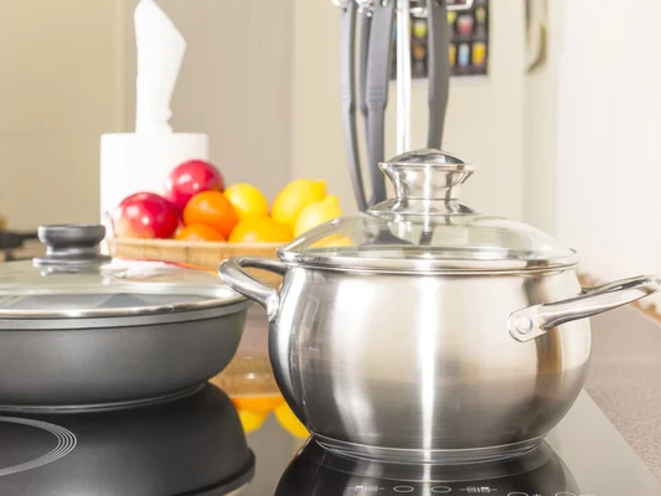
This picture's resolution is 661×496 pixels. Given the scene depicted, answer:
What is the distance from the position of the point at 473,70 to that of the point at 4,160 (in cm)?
244

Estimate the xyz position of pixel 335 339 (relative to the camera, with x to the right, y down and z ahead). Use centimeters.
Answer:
(0, 5, 47)

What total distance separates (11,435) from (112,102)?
435cm

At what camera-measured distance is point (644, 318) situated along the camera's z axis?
121 centimetres

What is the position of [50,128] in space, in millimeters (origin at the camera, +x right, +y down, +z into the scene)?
(-1461, -624, 4708)

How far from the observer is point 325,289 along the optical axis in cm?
49

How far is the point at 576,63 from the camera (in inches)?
131

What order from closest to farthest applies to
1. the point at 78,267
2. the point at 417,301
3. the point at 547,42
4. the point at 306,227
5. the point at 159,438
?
the point at 417,301 → the point at 159,438 → the point at 78,267 → the point at 306,227 → the point at 547,42

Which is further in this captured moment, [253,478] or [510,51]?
[510,51]

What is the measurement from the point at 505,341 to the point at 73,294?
30 centimetres

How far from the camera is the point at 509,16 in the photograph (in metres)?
4.39

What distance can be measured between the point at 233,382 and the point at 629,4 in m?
1.93

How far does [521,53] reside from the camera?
173 inches

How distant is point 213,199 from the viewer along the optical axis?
1.27m

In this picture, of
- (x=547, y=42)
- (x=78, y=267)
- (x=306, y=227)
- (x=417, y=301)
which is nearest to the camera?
(x=417, y=301)

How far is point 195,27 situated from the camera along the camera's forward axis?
4588 mm

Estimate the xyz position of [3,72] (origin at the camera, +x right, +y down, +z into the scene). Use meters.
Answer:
(-1.65, -0.89, 4.57)

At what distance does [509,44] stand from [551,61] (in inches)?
22.2

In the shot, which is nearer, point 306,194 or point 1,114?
point 306,194

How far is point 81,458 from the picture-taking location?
52 centimetres

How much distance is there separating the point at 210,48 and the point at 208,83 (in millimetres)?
177

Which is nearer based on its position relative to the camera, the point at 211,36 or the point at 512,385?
the point at 512,385

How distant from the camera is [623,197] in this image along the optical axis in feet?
7.40
